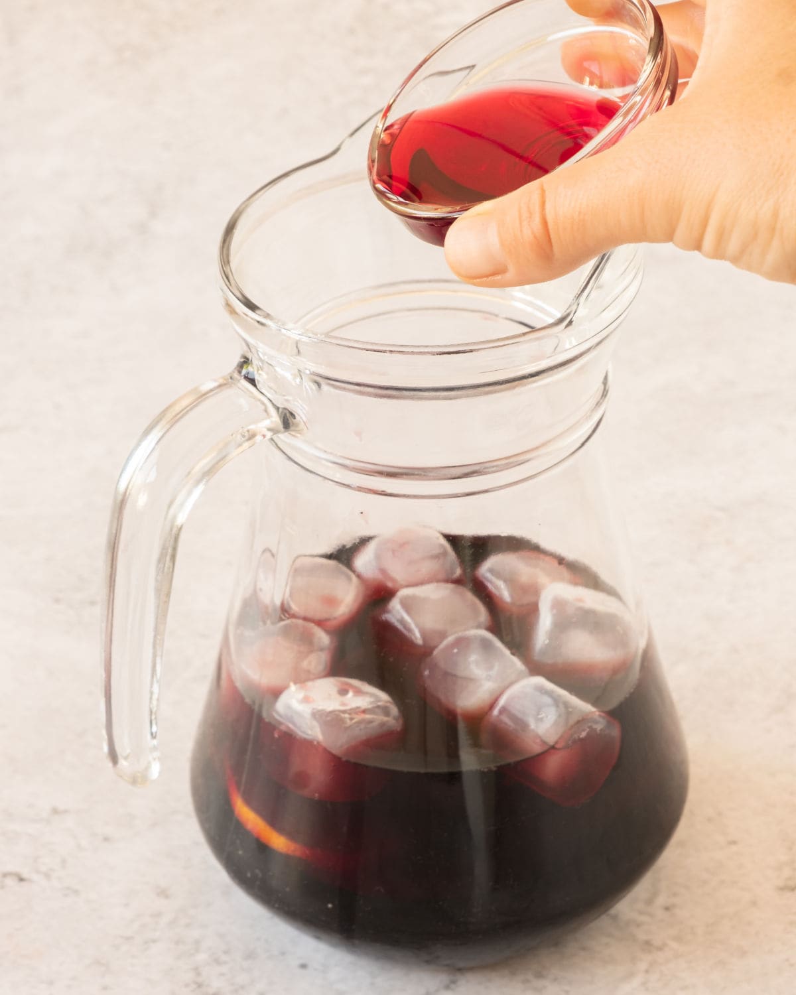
[request] wondering how long the pitcher handle is
Options: 0.07 m | 0.12 m
[reply] 0.12 m
[request] What depth would a depth sensor at the camera report for the floating ice cube @ (552, 740)?
Options: 0.87 m | 1.29 m | 0.40 m | 0.59 m
[reply] 0.59 m
[request] Does a 0.05 m opening suffice to grasp the floating ice cube @ (552, 740) across its width?
Options: No | Yes
[reply] Yes
[request] Looking at this photo, what's the depth of the pitcher handle?
Options: 0.57 m | 0.30 m | 1.07 m
[reply] 0.57 m
